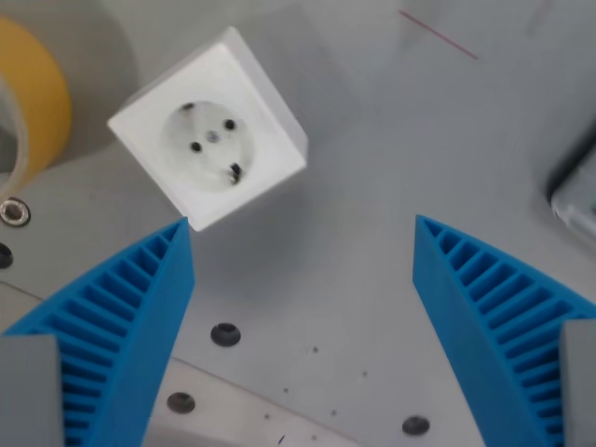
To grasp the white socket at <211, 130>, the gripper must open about 6.9cm.
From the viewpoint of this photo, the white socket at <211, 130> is 25.1cm away.
